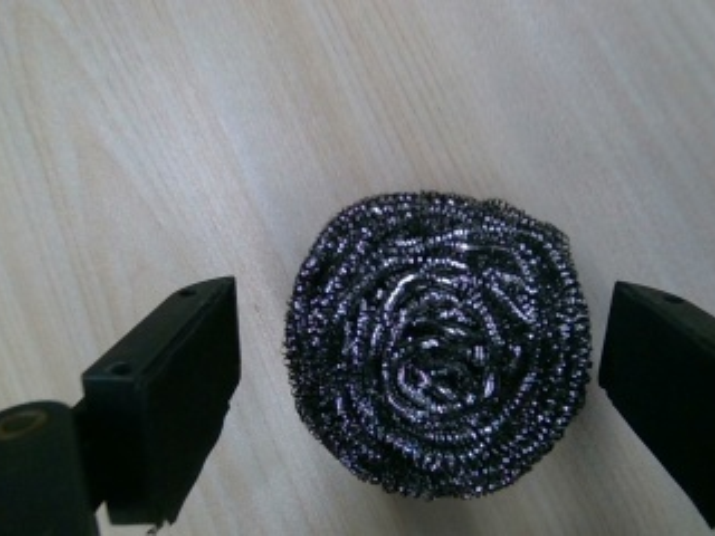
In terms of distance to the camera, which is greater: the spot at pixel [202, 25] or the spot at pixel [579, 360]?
The spot at pixel [202, 25].

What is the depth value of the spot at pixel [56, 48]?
About 5.3 inches.

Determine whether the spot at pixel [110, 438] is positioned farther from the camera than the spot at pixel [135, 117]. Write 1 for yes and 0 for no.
0

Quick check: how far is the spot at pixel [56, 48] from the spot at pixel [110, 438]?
About 4.7 inches.

